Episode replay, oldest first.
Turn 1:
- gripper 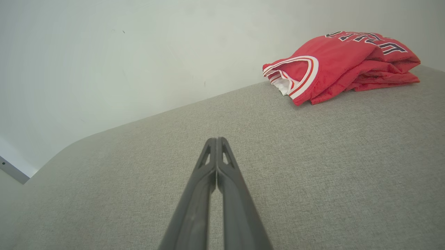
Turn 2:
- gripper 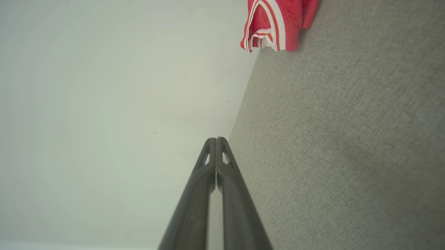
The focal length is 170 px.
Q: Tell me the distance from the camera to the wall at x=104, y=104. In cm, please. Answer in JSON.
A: {"value_cm": 57.3}
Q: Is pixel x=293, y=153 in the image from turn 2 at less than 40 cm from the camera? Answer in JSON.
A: {"value": true}
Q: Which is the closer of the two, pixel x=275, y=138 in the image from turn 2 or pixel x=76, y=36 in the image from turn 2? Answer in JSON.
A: {"value": "pixel x=275, y=138 in the image from turn 2"}
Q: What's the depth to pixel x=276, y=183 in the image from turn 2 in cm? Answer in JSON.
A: {"value_cm": 23.8}
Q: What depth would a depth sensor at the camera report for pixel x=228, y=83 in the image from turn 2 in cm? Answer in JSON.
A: {"value_cm": 57.7}
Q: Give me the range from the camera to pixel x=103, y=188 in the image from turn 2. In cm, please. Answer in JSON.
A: {"value_cm": 69.3}
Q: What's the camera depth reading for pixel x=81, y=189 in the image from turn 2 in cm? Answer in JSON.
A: {"value_cm": 69.4}
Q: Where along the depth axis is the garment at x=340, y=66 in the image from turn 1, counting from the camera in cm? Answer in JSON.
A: {"value_cm": 26.4}
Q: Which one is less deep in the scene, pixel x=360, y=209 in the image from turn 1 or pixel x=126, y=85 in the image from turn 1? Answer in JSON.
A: {"value": "pixel x=360, y=209 in the image from turn 1"}
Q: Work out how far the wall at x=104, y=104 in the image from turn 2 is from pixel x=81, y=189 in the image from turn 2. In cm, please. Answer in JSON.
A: {"value_cm": 39.8}
